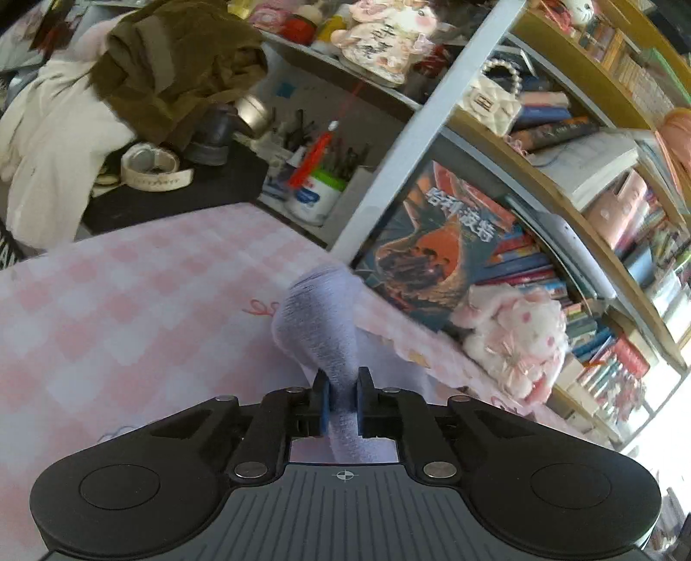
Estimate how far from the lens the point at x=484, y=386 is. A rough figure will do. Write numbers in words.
four hundred sixty-six millimetres

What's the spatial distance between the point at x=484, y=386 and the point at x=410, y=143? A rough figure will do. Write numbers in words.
four hundred three millimetres

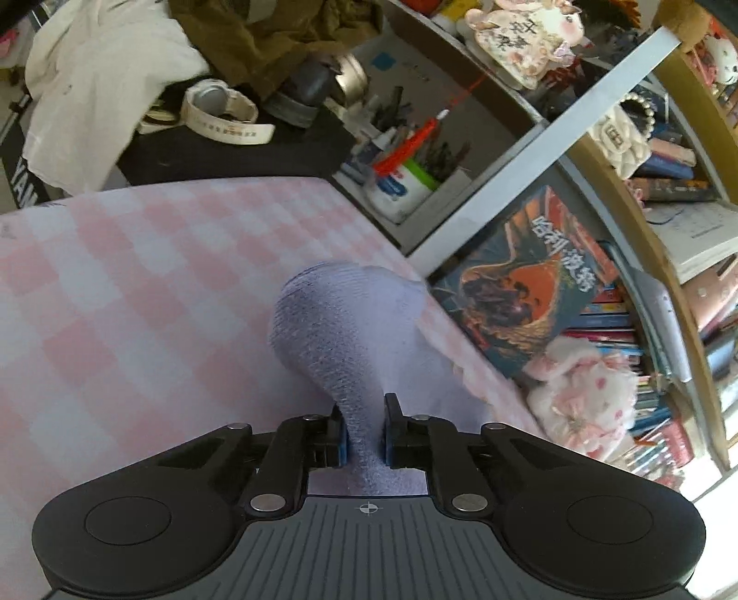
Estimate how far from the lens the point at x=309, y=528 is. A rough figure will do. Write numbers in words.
fifty-two millimetres

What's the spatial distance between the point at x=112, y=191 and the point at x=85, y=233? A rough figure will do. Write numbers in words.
forty-seven millimetres

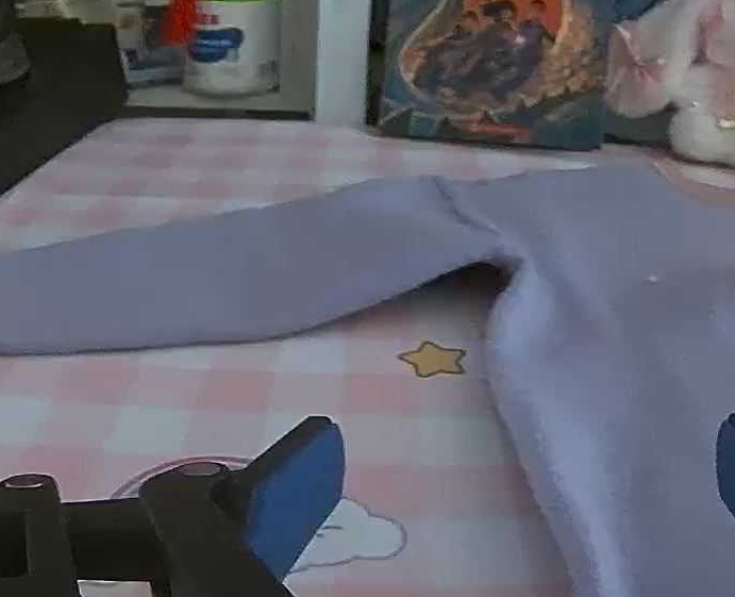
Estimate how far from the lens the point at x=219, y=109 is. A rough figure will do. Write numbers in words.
six hundred sixty-two millimetres

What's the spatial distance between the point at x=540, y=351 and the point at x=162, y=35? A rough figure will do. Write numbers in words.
five hundred eighty-three millimetres

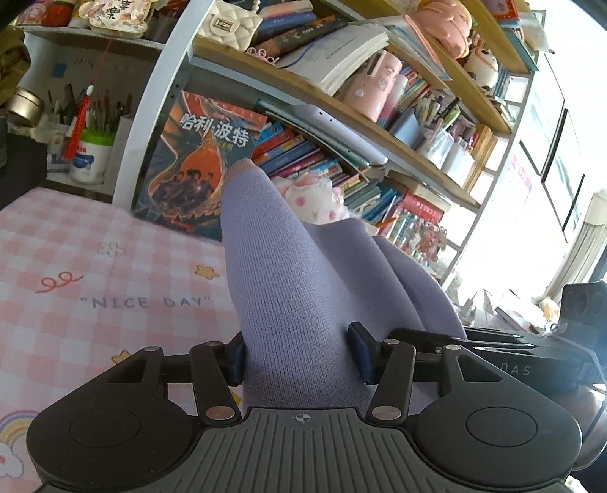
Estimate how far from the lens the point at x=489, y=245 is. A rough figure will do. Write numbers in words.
one thousand three hundred ninety-nine millimetres

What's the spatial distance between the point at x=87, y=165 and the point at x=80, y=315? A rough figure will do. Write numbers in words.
three hundred eighty-two millimetres

